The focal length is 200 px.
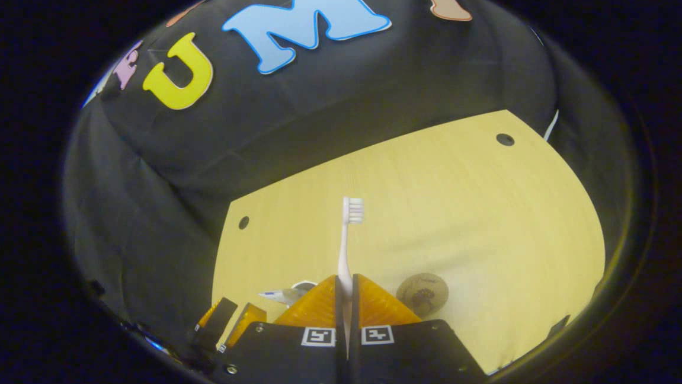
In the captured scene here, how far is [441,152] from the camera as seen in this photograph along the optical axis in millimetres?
457

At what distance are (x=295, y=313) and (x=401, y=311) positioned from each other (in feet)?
0.194

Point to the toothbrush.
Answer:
(343,261)

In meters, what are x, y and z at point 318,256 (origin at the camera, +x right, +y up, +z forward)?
(-0.052, -0.168, 0.431)

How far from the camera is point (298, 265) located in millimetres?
437

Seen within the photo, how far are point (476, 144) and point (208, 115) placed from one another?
0.810m

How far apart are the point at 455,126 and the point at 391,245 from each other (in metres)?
0.444

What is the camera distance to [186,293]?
50.4 cm

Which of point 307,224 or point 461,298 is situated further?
point 307,224

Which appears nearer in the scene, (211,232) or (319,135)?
(319,135)

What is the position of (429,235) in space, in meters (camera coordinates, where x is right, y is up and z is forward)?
(0.170, -0.090, 0.339)

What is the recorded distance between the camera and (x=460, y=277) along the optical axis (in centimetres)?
25.5

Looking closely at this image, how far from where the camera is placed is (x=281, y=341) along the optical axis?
0.054 meters

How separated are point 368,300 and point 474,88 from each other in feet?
2.090

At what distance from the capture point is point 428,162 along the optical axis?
0.458m

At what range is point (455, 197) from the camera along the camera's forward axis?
0.361 m

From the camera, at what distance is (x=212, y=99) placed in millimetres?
450

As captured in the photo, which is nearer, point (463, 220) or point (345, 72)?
point (463, 220)
